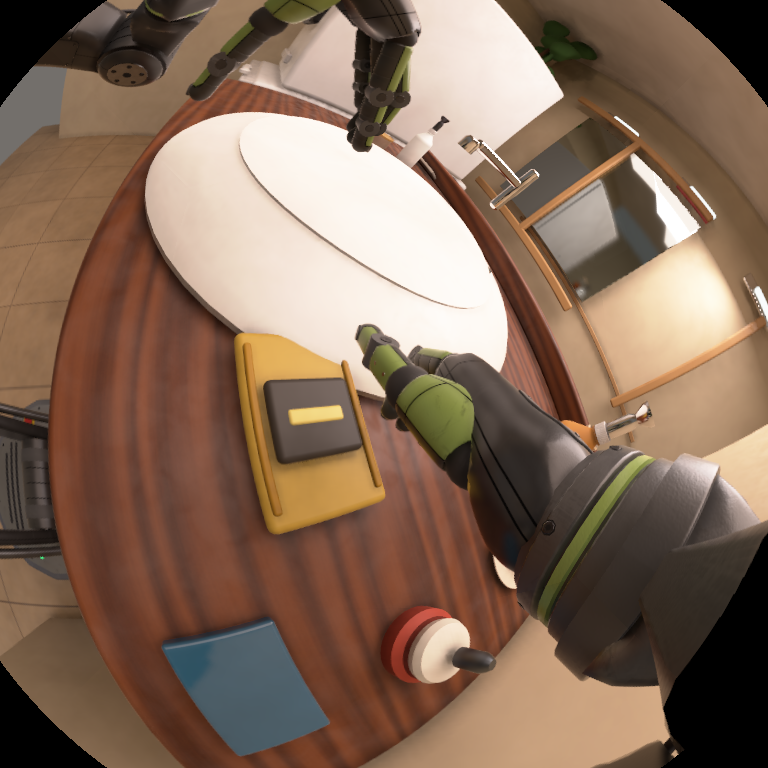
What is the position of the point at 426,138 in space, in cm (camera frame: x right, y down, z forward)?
(15.4, -89.1, 75.8)

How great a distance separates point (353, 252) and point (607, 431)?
406mm

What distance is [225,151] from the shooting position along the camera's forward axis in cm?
26.5

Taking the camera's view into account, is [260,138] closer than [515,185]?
Yes

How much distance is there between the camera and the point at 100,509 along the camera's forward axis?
12.4 centimetres

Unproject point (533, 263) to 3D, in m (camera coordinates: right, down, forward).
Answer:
(1.131, -0.911, 1.823)

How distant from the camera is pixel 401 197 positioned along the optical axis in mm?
489

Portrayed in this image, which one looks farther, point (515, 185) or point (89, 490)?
point (515, 185)

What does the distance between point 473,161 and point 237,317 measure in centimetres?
188.6

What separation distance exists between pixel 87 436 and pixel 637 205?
2.418 metres

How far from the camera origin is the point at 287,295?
0.267 metres

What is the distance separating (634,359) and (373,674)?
202.4 cm

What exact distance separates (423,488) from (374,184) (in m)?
0.517

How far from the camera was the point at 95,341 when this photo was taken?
0.160 meters

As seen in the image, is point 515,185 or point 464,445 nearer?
point 464,445

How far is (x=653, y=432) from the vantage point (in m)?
1.220

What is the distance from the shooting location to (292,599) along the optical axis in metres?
0.188

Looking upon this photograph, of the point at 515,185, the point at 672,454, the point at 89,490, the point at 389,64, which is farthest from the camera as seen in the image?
the point at 672,454

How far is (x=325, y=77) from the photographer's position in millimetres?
711

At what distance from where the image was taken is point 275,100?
0.571 meters

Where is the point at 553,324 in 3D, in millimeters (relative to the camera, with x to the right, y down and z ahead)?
(1210, -425, 1761)

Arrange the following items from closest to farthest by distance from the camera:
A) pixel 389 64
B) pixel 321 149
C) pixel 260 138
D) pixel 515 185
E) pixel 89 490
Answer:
pixel 389 64 < pixel 89 490 < pixel 260 138 < pixel 321 149 < pixel 515 185

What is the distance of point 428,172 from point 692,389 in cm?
194.2
